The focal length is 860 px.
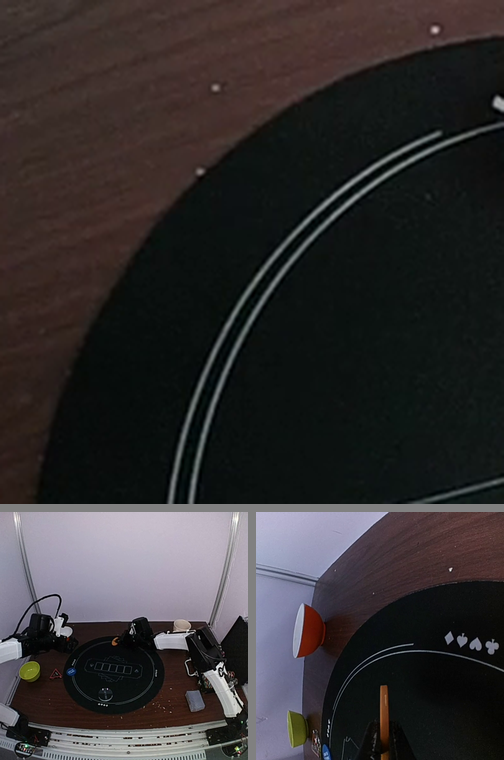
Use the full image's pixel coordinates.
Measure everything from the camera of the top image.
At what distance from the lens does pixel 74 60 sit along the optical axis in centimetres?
38.4

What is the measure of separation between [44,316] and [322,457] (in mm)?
114

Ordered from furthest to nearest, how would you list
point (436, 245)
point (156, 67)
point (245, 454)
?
point (156, 67) > point (436, 245) > point (245, 454)

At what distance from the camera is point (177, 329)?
306mm

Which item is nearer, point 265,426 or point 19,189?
point 265,426

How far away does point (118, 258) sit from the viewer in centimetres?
32.5

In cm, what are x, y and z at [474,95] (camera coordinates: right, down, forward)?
(9.9, -7.0, 36.9)

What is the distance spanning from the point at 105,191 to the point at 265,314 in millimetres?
86

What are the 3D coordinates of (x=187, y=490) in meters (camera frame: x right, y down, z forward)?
(-0.021, 0.078, 0.273)

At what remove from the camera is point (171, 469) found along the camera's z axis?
277 mm

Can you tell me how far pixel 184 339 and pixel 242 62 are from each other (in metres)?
0.142

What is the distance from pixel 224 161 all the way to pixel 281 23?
90mm

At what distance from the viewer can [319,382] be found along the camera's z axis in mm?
294

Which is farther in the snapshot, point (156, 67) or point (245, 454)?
point (156, 67)

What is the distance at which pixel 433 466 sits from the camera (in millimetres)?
278

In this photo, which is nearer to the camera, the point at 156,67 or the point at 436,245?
the point at 436,245

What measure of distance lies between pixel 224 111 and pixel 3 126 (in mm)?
97

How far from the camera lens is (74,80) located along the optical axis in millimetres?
377

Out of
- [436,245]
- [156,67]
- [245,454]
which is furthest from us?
[156,67]

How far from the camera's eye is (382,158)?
0.349 m

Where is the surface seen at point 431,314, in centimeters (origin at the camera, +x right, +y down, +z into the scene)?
(6.6, 2.3, 30.9)

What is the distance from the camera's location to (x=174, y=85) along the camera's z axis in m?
0.373

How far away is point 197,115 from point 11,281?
10.7 cm
